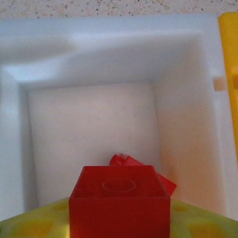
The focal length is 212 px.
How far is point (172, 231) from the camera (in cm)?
6.6
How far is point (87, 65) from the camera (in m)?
0.12
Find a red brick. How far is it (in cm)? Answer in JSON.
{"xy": [119, 212], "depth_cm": 6.8}
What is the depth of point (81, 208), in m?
0.07
